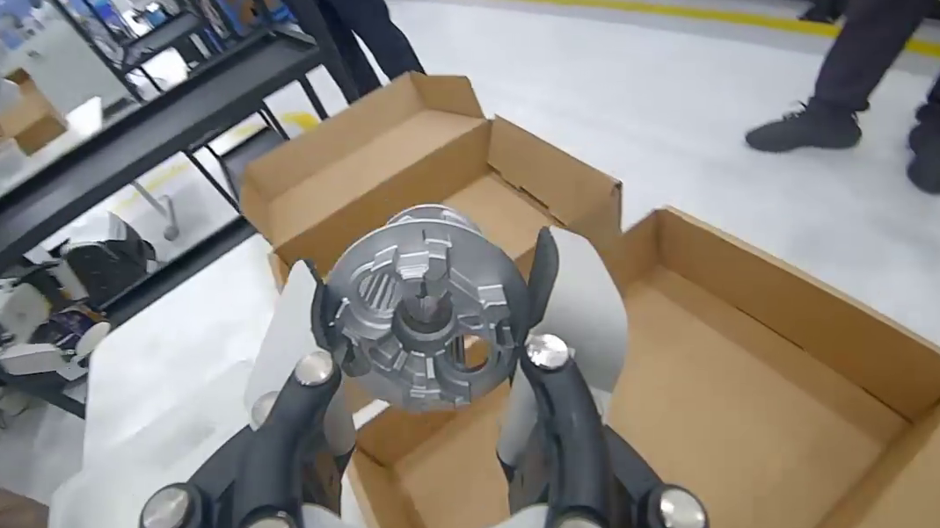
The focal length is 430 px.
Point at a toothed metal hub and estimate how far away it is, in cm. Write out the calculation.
Pixel: (432, 314)
Endpoints: (374, 231), (480, 395)
Size in pixels = sqrt((480 - 374)^2 + (395 - 231)^2) = 195 px
Real size: about 5.2 cm
Depth = focal length * real size / size in pixels = 430 * 5.2 / 195 = 11.5 cm
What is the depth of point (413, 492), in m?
0.31
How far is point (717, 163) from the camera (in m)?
1.11
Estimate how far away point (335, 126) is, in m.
0.67
